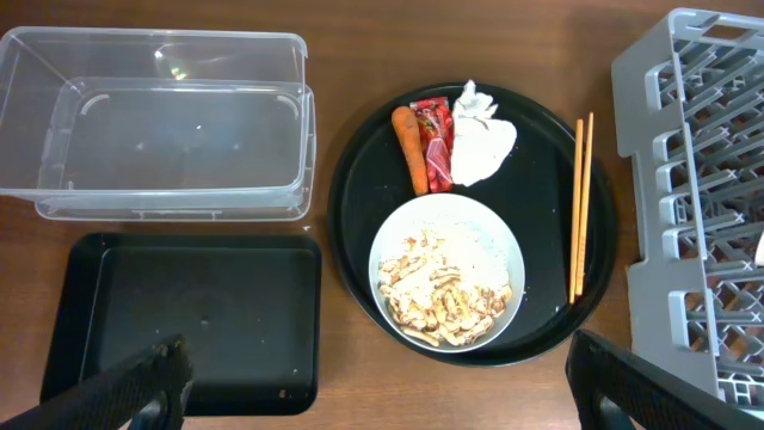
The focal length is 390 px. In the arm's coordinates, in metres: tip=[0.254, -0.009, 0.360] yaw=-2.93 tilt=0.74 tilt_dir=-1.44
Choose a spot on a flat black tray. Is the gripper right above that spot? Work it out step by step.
Flat black tray: pixel (191, 317)
Where the gripper would land: (358, 334)
Error right in the picture: about -0.194 m
Error up in the picture: about 0.017 m
Picture right, in the arm's axes = (cos(yaw), sin(yaw)) = (cos(-2.93), sin(-2.93)) = (-0.978, -0.210)
Picture up, in the arm's axes = (-sin(yaw), cos(yaw)) = (0.210, -0.978)
Move = error right * picture right + error up * picture up = -0.194 * (-0.978, -0.210) + 0.017 * (0.210, -0.978) = (0.193, 0.024) m
Target = tip + move = (0.254, -0.009) + (0.193, 0.024) = (0.447, 0.015) m
Length of the move = sqrt(0.193^2 + 0.024^2) = 0.194 m
Lined up (within 0.02 m)? 0.194 >= 0.02, so no
